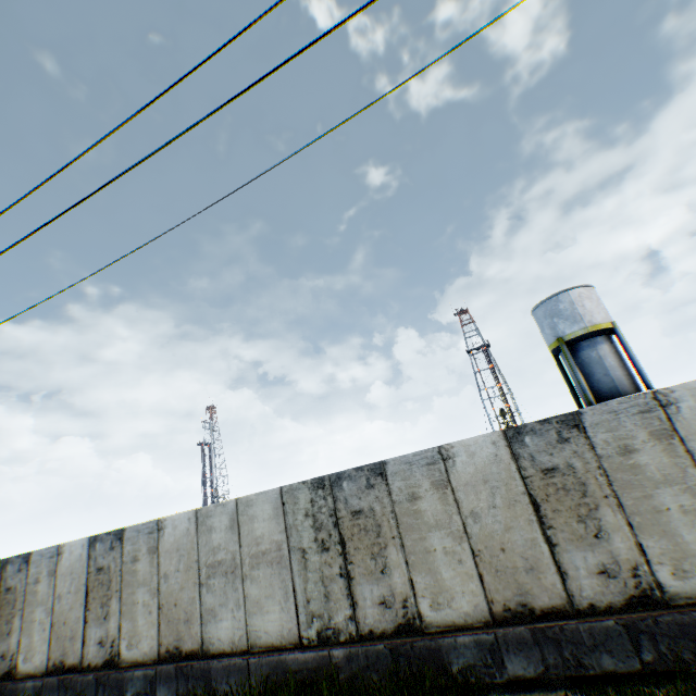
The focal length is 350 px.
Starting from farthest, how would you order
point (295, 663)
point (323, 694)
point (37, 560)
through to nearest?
point (37, 560) > point (295, 663) > point (323, 694)

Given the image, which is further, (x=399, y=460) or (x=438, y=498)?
(x=399, y=460)

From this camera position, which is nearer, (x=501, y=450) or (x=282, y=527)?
(x=501, y=450)

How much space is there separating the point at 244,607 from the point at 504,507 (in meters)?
5.77

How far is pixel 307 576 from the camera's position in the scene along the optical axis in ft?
23.2

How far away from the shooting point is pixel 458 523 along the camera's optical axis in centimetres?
636

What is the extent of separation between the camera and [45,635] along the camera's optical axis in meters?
9.10

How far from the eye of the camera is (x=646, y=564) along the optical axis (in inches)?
208

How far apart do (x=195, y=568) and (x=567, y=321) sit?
24.1m

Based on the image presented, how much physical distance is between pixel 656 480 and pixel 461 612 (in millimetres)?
3850

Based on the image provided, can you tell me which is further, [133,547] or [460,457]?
[133,547]

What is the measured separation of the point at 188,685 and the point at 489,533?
706 centimetres

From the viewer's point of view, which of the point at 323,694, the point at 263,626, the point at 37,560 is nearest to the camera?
the point at 323,694

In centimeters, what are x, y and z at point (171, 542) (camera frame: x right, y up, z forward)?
(-432, -475, 851)

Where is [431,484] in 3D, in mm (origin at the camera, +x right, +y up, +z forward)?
(1608, -2638, 6727)

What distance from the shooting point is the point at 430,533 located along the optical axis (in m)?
6.49

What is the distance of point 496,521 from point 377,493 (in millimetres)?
2212

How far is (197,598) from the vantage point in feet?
25.7

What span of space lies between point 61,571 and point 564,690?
1193cm

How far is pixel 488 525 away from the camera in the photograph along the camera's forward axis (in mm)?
6180

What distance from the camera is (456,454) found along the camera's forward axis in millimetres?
6719

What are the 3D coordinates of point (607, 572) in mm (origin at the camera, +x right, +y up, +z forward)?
(4041, -3499, 5422)

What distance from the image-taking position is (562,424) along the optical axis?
6.21 m
